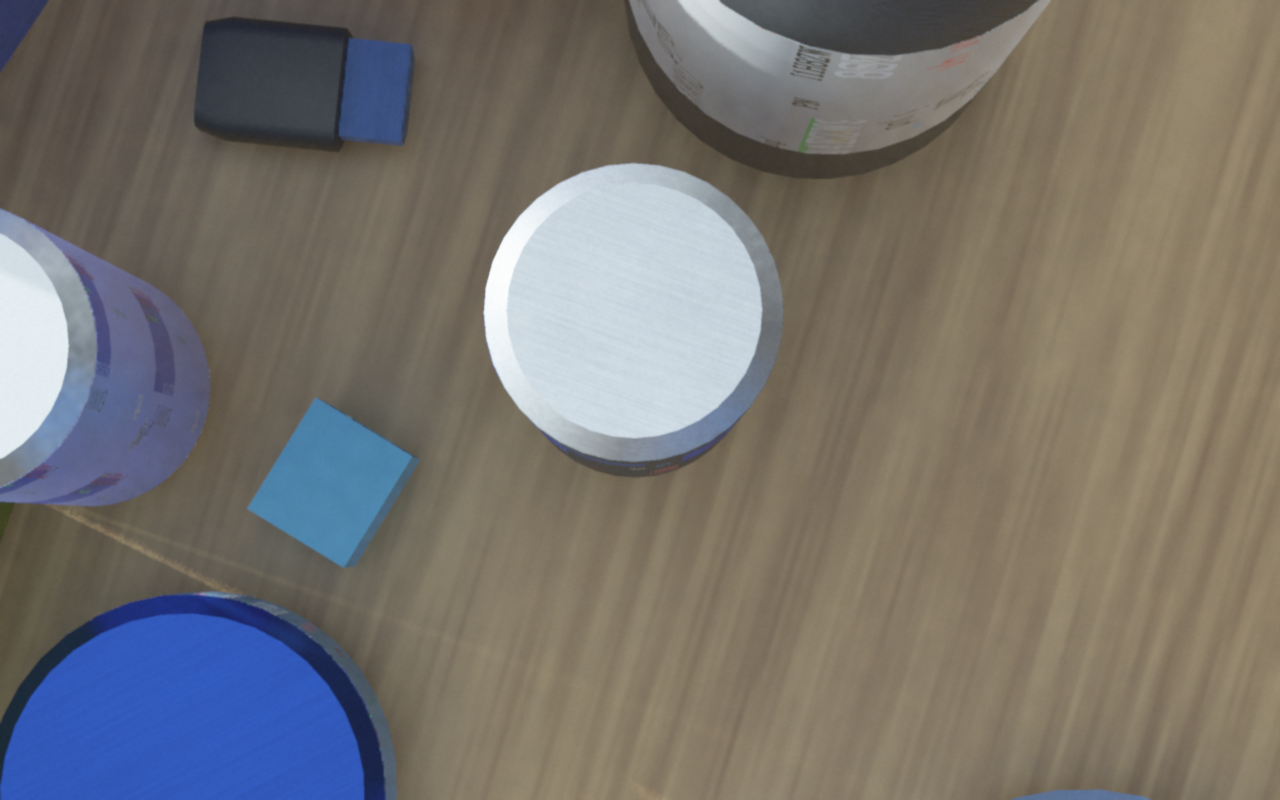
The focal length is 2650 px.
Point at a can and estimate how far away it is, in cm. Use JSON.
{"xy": [634, 317], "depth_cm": 46.5}
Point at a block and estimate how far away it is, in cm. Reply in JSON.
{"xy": [333, 484], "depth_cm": 57.5}
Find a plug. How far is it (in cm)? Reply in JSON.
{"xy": [301, 85], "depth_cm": 58.6}
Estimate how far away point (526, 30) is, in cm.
60.3
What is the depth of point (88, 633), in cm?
56.2
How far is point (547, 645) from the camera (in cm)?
59.6
